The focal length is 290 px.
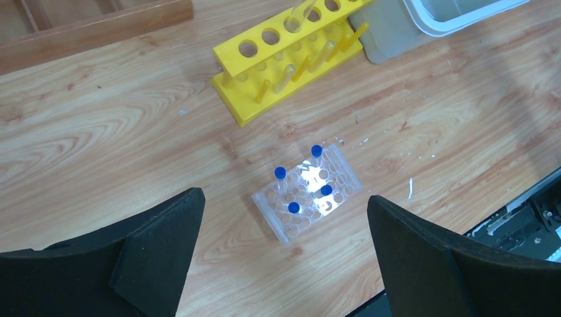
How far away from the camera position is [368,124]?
1.475 feet

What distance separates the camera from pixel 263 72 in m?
0.403

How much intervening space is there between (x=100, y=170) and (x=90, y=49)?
157 millimetres

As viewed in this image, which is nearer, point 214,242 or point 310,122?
point 214,242

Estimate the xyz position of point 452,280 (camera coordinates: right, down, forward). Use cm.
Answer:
(4.3, 3.0, 7.2)

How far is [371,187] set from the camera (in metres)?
0.438

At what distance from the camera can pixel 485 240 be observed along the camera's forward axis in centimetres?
47.7

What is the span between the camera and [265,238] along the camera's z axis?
39.0cm

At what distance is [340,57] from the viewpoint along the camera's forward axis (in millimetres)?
437

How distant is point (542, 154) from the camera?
53.2cm

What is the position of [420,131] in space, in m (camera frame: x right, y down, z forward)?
(0.224, -0.049, 0.472)

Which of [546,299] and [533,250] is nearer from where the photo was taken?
[546,299]

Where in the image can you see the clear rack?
[337,188]

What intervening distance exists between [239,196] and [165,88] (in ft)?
0.574

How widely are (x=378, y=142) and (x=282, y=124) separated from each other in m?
0.156

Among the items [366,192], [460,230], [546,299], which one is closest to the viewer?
[546,299]

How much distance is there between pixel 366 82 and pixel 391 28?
0.307ft

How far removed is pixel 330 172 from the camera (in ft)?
1.287

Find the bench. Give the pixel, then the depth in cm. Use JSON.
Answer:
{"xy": [99, 132], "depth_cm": 35.5}
